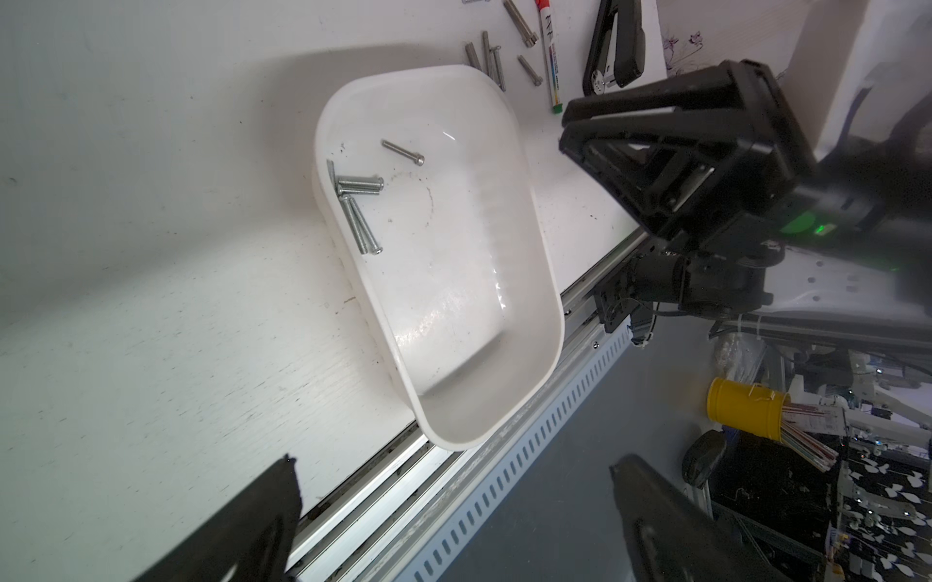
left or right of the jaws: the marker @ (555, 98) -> Hmm, right.
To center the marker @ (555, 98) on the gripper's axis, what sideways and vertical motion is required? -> Move the gripper 10.7 cm right and 10.1 cm up.
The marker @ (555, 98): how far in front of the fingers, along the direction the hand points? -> About 36.1 cm along the axis.
